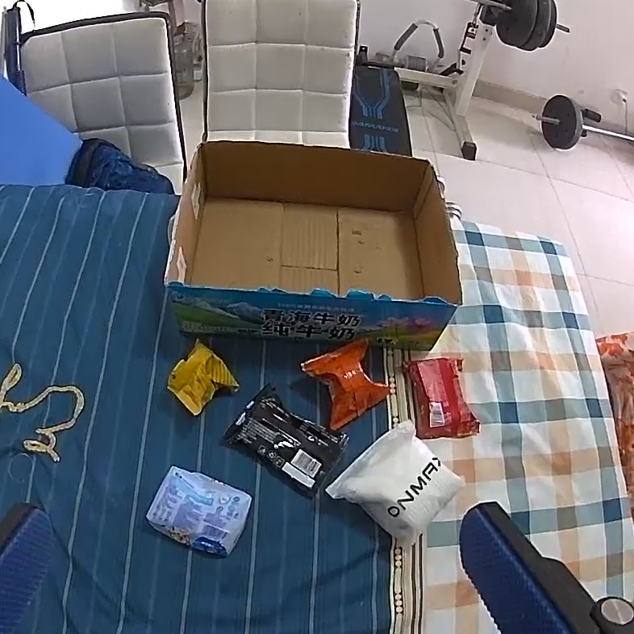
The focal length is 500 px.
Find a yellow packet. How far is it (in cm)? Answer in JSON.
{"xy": [195, 377], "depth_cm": 52.2}
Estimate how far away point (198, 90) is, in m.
1.973
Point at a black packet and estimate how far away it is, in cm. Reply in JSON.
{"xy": [298, 451], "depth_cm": 52.2}
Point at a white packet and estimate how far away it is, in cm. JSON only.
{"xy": [397, 480], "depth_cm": 46.4}
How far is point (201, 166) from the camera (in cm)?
63.0
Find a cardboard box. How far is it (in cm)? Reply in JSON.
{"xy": [289, 239], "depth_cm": 66.2}
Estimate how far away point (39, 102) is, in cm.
97.1
